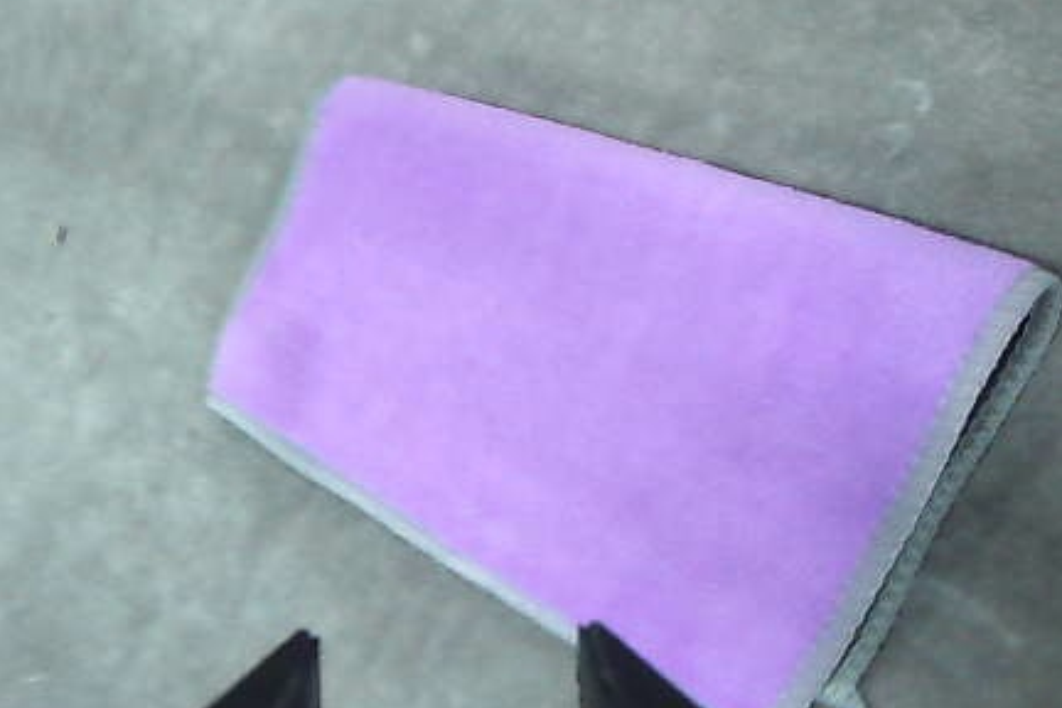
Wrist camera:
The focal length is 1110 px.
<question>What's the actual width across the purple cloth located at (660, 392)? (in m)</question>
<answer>0.127 m</answer>
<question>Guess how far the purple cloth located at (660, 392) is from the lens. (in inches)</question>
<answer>11.4 in</answer>
